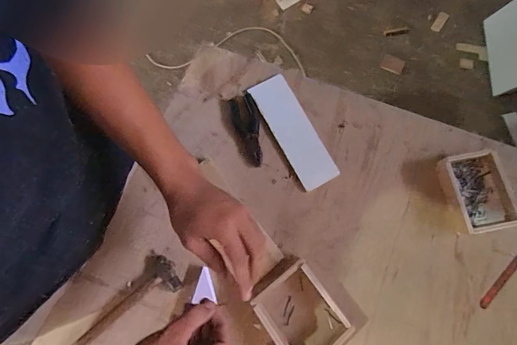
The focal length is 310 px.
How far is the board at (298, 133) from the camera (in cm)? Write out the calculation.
Opposite edges: (263, 81), (323, 184)
Real span across the view: about 23.2 cm
Span in pixels = sqrt((323 - 263)^2 + (184 - 81)^2) = 119 px
Depth = focal length * real span / span in pixels = 310 * 23.2 / 119 = 60.4 cm
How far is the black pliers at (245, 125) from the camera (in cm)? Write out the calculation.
Opposite edges: (235, 96), (260, 166)
Real span across the view: about 14.6 cm
Span in pixels = sqrt((260 - 235)^2 + (166 - 96)^2) = 74 px
Depth = focal length * real span / span in pixels = 310 * 14.6 / 74 = 61.2 cm
